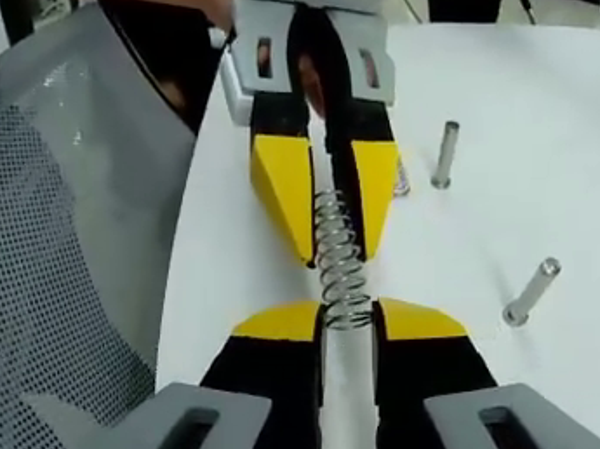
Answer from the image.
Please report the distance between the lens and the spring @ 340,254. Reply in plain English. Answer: The distance from the camera to the spring @ 340,254 is 12.8 cm.
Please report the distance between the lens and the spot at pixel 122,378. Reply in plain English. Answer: The distance from the camera to the spot at pixel 122,378 is 21.5 cm.
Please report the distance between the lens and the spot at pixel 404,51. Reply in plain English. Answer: The distance from the camera to the spot at pixel 404,51 is 47.1 cm.
